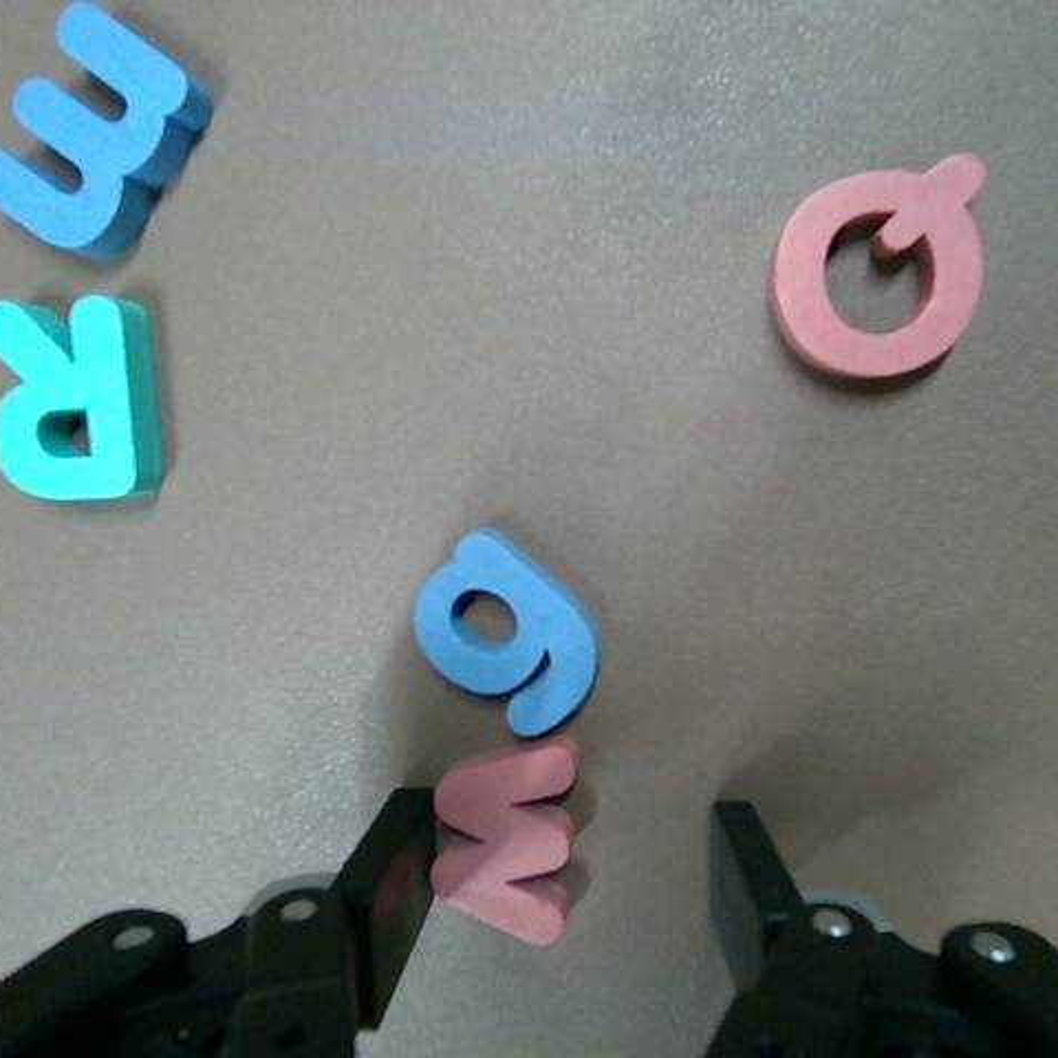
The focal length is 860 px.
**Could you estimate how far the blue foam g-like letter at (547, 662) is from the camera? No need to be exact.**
I'd estimate 15 centimeters.

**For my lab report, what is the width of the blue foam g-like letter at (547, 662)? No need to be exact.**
Somewhere near 3 centimeters.

